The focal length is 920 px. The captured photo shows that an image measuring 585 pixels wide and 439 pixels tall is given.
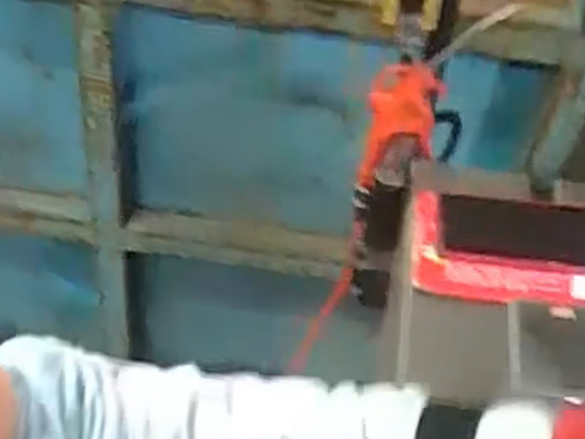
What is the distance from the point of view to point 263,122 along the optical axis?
1262 millimetres

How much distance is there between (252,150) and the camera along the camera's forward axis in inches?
51.14

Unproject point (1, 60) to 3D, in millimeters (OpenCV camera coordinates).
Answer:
(-404, -222, 1253)

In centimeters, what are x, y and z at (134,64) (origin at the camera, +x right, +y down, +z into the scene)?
(-21.4, -21.0, 123.2)

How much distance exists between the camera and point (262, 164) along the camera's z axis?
4.307ft

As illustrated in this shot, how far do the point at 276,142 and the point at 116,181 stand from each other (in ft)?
0.842

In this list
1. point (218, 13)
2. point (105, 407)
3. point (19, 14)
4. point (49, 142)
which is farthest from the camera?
point (49, 142)

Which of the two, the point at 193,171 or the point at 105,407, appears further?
the point at 193,171

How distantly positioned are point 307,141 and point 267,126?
0.192ft

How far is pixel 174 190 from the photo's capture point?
1.365 metres

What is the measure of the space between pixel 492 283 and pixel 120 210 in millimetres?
755

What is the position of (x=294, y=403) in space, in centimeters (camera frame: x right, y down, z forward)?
(0.1, 7.0, 34.8)

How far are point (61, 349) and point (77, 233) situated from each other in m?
1.081

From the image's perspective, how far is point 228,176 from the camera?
1337 millimetres

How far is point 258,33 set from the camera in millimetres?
1149

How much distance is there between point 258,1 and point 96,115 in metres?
0.335

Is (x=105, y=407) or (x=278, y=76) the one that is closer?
(x=105, y=407)

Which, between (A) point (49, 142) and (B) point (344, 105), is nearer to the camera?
(B) point (344, 105)

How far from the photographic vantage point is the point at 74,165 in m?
1.342

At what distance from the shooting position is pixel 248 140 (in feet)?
4.225

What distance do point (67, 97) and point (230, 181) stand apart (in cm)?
26.1

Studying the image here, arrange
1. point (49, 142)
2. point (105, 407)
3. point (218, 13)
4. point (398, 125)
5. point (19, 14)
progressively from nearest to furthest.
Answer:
point (105, 407) < point (398, 125) < point (218, 13) < point (19, 14) < point (49, 142)

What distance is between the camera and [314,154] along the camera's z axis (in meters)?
1.283
